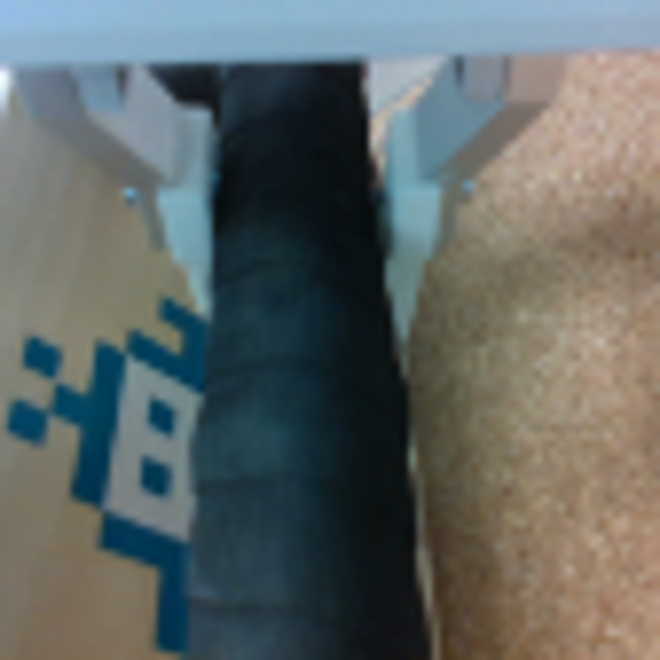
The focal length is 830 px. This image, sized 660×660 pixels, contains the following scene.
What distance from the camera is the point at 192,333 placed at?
0.634 feet

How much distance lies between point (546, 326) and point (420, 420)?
0.056 metres

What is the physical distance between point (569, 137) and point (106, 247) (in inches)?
8.06

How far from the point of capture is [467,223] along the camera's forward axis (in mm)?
331

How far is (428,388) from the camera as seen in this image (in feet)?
0.996

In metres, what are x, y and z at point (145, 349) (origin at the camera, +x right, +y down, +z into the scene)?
(-0.042, 0.004, 0.181)

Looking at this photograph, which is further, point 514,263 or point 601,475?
point 514,263

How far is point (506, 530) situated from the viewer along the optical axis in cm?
25.6

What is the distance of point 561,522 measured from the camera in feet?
0.805

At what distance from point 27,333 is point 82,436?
2.3 cm

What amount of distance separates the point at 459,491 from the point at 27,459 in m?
0.157

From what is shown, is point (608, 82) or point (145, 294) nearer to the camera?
point (145, 294)

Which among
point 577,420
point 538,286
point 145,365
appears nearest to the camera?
point 145,365

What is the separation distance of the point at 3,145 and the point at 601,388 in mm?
182

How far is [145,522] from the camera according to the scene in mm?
169

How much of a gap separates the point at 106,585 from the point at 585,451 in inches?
5.95

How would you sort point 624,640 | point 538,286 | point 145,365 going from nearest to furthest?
point 145,365
point 624,640
point 538,286

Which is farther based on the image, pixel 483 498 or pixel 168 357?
pixel 483 498

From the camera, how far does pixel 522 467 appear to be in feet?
0.861

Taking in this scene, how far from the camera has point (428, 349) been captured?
31.3 cm

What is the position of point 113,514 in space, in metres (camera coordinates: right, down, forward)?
(-0.044, 0.036, 0.164)

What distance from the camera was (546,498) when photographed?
252mm

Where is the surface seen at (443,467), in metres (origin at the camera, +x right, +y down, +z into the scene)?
(0.036, 0.047, 0.282)
